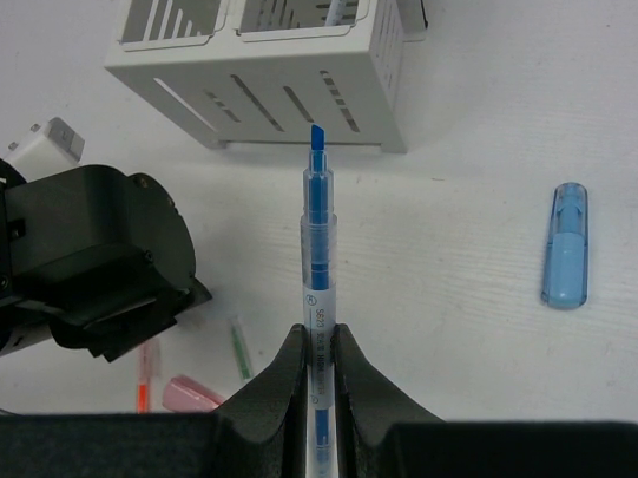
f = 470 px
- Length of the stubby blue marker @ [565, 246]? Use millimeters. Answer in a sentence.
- The true length of the stubby blue marker @ [565, 246], not its pixel size, is 87mm.
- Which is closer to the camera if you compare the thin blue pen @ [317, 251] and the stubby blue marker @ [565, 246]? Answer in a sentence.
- Of the thin blue pen @ [317, 251] and the stubby blue marker @ [565, 246], the lower depth value goes to the thin blue pen.
